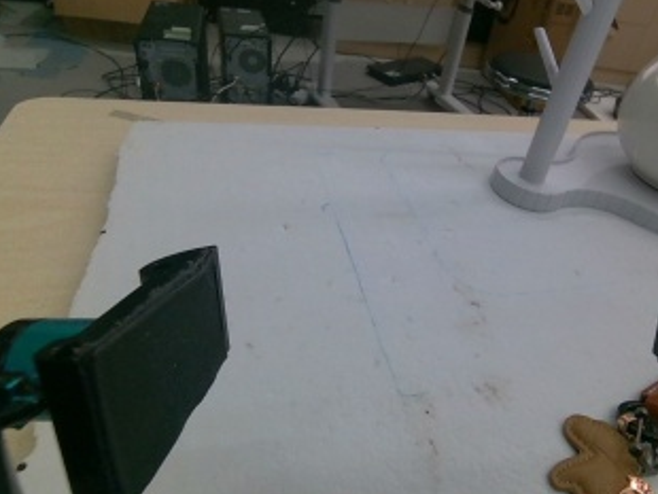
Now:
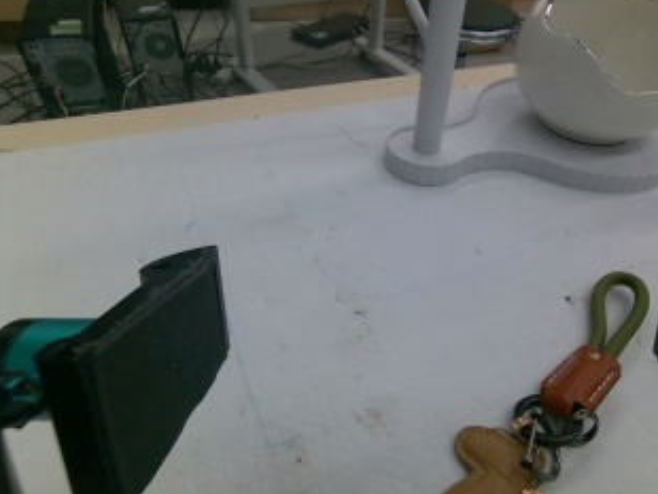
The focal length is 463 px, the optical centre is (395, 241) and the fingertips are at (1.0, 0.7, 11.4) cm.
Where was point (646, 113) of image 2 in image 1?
out of view
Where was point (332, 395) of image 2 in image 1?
[453, 365]
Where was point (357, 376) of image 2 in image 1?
[475, 354]
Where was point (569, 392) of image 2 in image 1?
out of view
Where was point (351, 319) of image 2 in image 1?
[468, 307]
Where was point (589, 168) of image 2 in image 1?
out of view
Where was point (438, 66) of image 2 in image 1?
[561, 107]
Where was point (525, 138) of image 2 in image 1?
[620, 185]
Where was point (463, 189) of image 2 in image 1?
[562, 219]
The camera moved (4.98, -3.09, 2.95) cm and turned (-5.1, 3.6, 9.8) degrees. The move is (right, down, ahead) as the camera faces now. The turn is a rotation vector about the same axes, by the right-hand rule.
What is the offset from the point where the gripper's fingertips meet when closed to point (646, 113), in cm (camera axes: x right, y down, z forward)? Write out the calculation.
Same point in image 1: out of view, so can't triangulate
Depth ≈ 30.8 cm
Right of the camera ≈ 16.9 cm
Down from the camera ≈ -8.6 cm
From the fingertips = (right, down, depth) - fingertips = (16.9, -8.6, 30.8) - (1.0, 0.7, 11.4) = (15.9, -9.3, 19.4) cm
Between the fingers? no
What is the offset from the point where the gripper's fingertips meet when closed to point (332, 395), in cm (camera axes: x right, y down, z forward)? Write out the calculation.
Same point in image 1: (453, 365)
Lens distortion: small
Corrected for the turn = (453, 365) rotated by (5.1, -3.6, -9.8) degrees = (439, 312)
Disparity in x = 439 - 332 = 107 px
Pixels from centre = 439 - 395 = 44 px
Depth = (focal length * move right - pixels from centre * move ahead) / disparity = (463 * 4.98 - 44 * 2.95) / 107 = (2305.74 - 129.8) / 107 = 2175.94 / 107 = 20.3 cm
Right of the camera = (x - centre x) * depth / focal length = (332 - 395) * 20.3 / 463 = -2.8 cm
Down from the camera = (y - centre y) * depth / focal length = (395 - 241) * 20.3 / 463 = 6.8 cm
From the fingertips = (right, down, depth) - fingertips = (-2.8, 6.8, 20.3) - (1.0, 0.7, 11.4) = (-3.8, 6.1, 8.9) cm
Between the fingers? no
